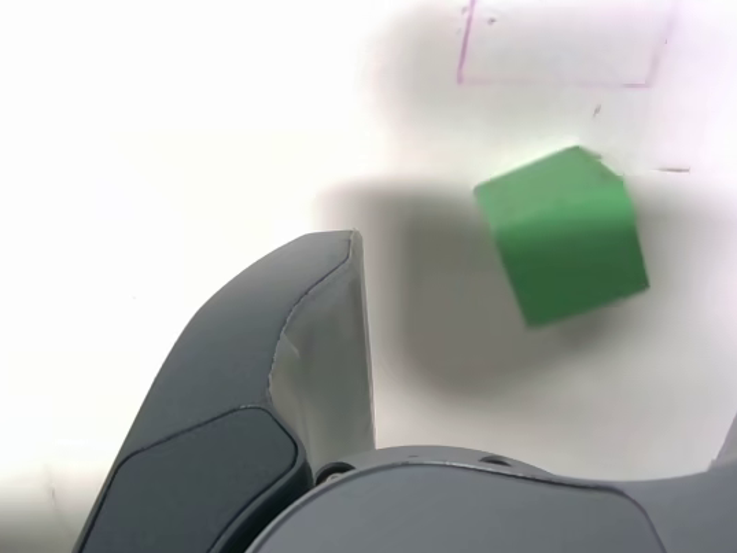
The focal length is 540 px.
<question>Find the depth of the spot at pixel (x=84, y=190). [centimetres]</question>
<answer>20.0 centimetres.</answer>
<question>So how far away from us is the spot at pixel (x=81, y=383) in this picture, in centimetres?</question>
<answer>24.5 centimetres.</answer>
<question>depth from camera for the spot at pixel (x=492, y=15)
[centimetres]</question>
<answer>16.9 centimetres.</answer>
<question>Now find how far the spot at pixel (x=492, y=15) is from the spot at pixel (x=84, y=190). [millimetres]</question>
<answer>157 millimetres.</answer>
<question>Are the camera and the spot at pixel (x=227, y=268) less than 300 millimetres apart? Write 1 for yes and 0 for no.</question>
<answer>1</answer>
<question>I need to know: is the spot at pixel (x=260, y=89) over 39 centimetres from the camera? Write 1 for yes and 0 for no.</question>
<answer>0</answer>
